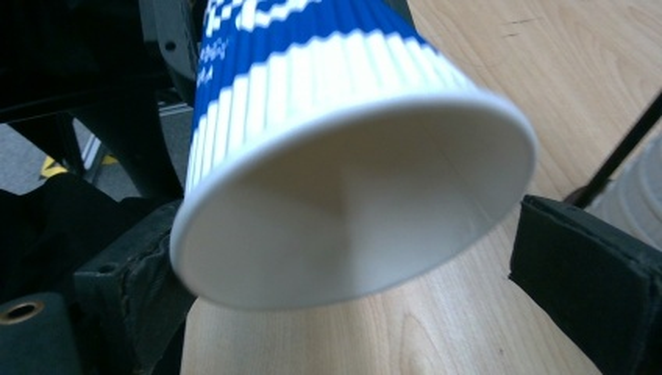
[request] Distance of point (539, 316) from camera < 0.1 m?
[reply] No
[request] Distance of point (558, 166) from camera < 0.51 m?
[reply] Yes
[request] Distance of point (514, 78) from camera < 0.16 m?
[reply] No
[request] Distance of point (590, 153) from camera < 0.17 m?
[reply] No
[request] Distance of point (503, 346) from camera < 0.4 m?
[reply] Yes
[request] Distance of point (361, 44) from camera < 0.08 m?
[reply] Yes
